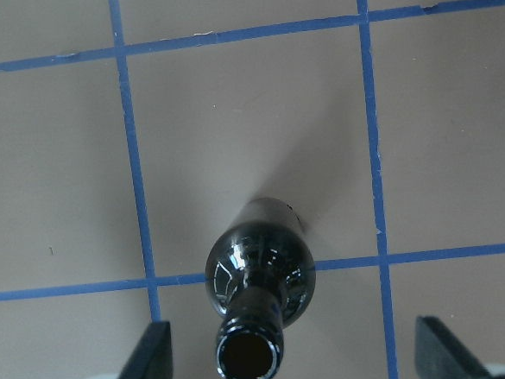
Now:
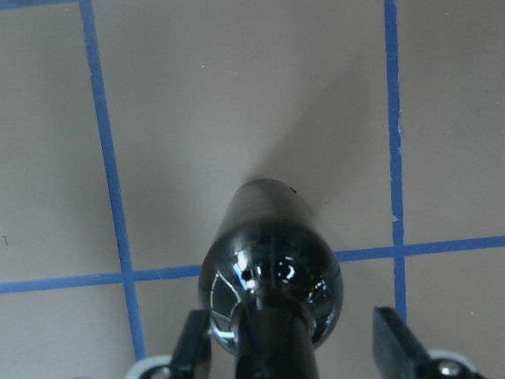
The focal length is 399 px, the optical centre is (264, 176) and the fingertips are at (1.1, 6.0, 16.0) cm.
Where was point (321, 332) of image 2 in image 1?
[296, 309]
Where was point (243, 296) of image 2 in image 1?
[235, 274]
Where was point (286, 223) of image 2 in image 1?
[273, 225]
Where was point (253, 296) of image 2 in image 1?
[242, 272]
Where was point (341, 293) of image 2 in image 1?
[313, 282]
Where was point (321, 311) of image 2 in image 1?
[295, 291]
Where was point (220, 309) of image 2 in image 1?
[220, 291]
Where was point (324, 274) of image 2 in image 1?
[300, 265]
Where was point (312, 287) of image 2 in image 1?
[290, 272]
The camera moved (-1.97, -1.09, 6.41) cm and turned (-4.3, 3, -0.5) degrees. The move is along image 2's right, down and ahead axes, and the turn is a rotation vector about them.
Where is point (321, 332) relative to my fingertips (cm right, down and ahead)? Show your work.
Same point in image 1: (296, 309)
Lens distortion: small
Corrected for the turn = (296, 309) rotated by (4.3, -3, 0.5) degrees = (274, 276)
Disparity in y = 276 − 332 = -56 px
Pixels from centre = 276 − 176 = 100 px
Depth = (focal length × move down − pixels from centre × move ahead) / disparity = (399 × (-1.09) − 100 × 6.41) / (-56) = (-434.91 − 641) / (-56) = -1075.91 / (-56) = 19.2 cm
Right of the camera = (x − centre x) × depth / focal length = (321 − 264) × 19.2 / 399 = 2.7 cm
Down from the camera = (y − centre y) × depth / focal length = (332 − 176) × 19.2 / 399 = 7.5 cm
From the fingertips = (right, down, depth) − fingertips = (2.7, 7.5, 19.2) − (1.1, 6.0, 16.0) = (1.6, 1.5, 3.2) cm
Would closing now pinch that exact spot? no
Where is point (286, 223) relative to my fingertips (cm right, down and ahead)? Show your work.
Same point in image 1: (273, 225)
Lens distortion: small
Corrected for the turn = (273, 225) rotated by (4.3, -3, 0.5) degrees = (252, 195)
Disparity in x = 252 − 286 = -34 px
Pixels from centre = 252 − 264 = -12 px
Depth = (focal length × move right − pixels from centre × move ahead) / disparity = (399 × (-1.97) − (-12) × 6.41) / (-34) = (-786.03 − (-76.92)) / (-34) = -709.11 / (-34) = 20.9 cm
Right of the camera = (x − centre x) × depth / focal length = (286 − 264) × 20.9 / 399 = 1.2 cm
Down from the camera = (y − centre y) × depth / focal length = (223 − 176) × 20.9 / 399 = 2.5 cm
From the fingertips = (right, down, depth) − fingertips = (1.2, 2.5, 20.9) − (1.1, 6.0, 16.0) = (0.1, -3.5, 4.9) cm
Would closing now pinch that exact spot? no
